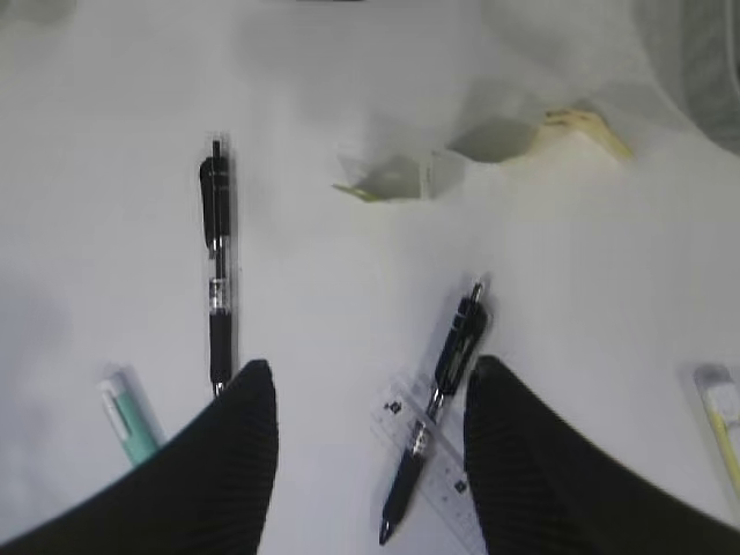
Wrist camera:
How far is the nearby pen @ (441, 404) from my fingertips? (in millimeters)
183 millimeters.

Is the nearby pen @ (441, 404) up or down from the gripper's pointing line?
Down.

